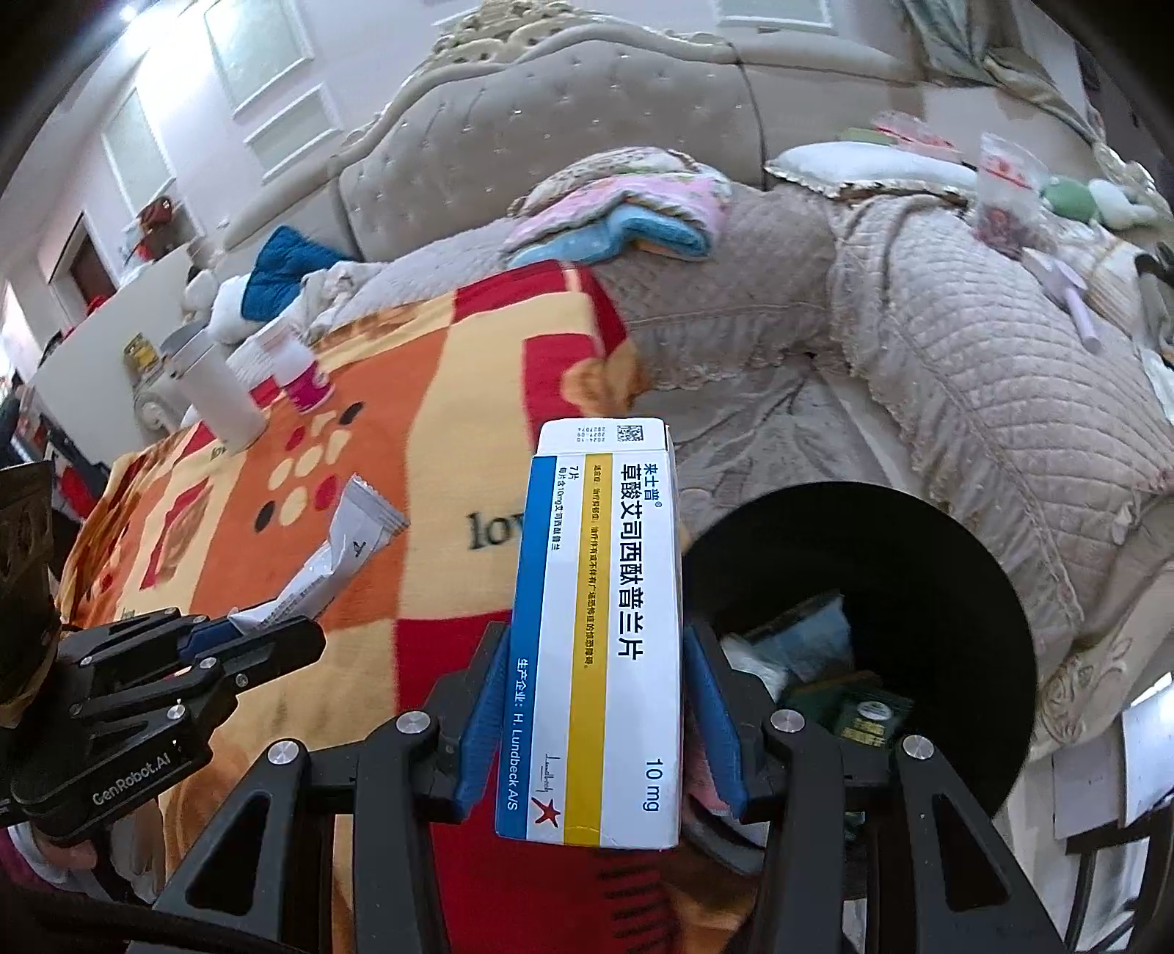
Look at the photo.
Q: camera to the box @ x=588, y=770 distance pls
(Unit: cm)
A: 9.2 centimeters
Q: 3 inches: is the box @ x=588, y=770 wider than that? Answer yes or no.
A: No
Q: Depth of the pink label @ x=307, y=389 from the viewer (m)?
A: 0.390 meters
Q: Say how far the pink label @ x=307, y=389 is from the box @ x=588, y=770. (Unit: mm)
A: 461 millimeters
